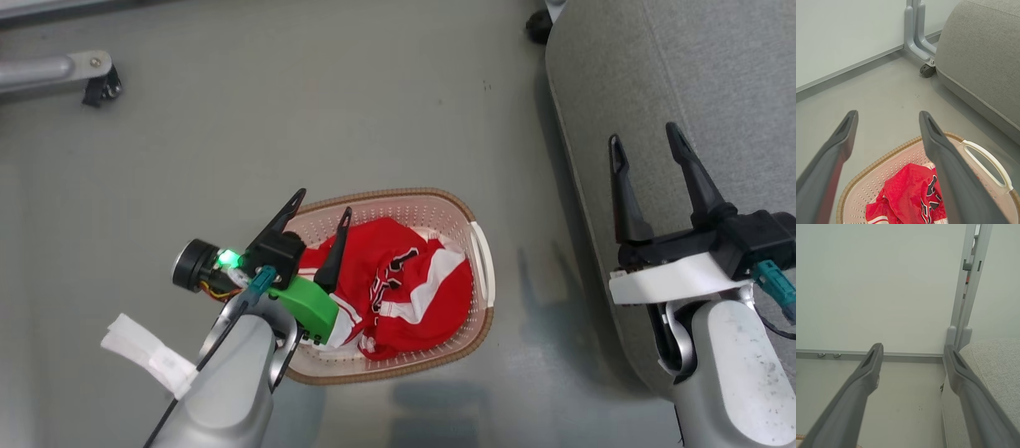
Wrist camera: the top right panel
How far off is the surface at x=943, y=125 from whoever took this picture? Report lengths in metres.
About 0.522 metres
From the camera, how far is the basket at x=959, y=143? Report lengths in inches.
About 13.2 inches
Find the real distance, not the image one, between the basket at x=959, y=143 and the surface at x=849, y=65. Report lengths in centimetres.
About 48.4 centimetres
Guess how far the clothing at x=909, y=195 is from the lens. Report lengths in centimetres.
About 31.5 centimetres
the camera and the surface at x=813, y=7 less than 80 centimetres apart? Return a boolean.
True
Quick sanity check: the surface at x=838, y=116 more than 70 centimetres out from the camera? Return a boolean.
False
